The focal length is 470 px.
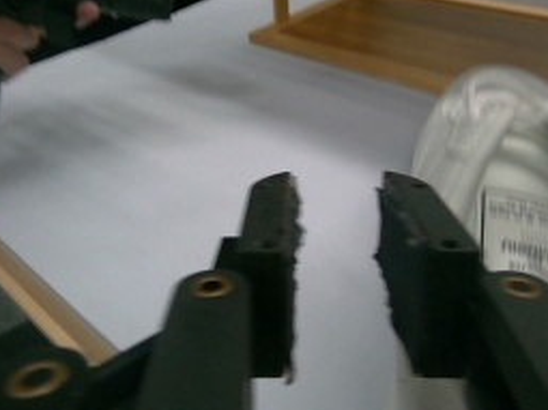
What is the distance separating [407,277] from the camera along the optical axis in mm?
83

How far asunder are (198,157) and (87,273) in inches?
4.45

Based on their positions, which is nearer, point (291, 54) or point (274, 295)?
point (274, 295)

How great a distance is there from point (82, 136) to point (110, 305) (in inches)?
7.09

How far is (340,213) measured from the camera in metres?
0.28

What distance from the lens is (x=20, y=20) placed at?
0.921ft

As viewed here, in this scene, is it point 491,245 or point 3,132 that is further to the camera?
point 3,132

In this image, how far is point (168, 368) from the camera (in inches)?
2.21

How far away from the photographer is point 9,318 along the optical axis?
1.13 meters

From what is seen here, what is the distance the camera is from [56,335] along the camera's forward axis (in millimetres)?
238

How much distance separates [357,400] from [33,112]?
14.32 inches

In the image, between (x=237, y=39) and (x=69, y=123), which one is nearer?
(x=69, y=123)

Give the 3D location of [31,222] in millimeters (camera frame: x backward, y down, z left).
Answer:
(-303, 11, 153)

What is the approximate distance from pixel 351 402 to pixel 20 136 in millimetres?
333

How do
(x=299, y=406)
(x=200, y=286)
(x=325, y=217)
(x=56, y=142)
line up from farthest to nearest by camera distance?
1. (x=56, y=142)
2. (x=325, y=217)
3. (x=299, y=406)
4. (x=200, y=286)

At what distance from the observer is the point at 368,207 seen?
0.28 meters

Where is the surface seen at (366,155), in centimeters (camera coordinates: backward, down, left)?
(-32.2, -3.5, -6.5)

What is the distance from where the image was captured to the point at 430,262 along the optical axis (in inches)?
2.92

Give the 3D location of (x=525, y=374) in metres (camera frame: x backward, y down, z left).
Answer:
(-0.056, 0.021, -0.031)

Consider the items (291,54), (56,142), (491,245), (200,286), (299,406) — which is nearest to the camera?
(200,286)

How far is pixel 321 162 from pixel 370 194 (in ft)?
0.15

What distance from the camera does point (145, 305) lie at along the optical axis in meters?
0.24

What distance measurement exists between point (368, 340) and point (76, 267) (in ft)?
0.54
